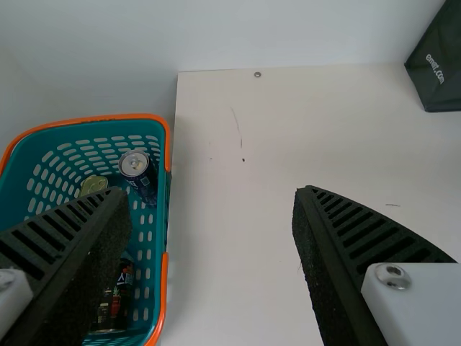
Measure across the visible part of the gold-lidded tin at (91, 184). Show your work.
True size ~ 5.7 cm
Edges: (80, 188), (107, 180)
Apparent size = sqrt((107 - 80)**2 + (188 - 180)**2) = 28 px
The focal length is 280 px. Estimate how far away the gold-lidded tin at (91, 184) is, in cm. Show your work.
Depth = focal length * true size / apparent size = 280 * 5.7 / 28 = 57.0 cm
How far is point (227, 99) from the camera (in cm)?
56.3
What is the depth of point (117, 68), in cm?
58.4
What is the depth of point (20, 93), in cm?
56.9
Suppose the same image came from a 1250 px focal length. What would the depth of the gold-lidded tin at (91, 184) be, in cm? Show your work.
Depth = focal length * true size / apparent size = 1250 * 5.7 / 28 = 254.5 cm
